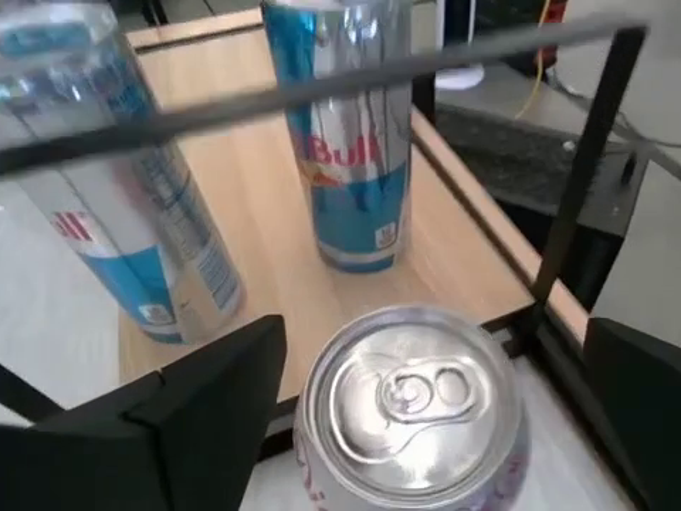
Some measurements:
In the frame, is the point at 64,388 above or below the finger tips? The point at 64,388 appears below the finger tips in the frame.
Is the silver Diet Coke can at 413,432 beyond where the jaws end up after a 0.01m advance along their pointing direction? yes
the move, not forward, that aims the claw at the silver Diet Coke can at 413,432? 0.005m left and 0.047m down in the gripper's frame.
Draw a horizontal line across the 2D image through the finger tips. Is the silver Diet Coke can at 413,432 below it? Yes.
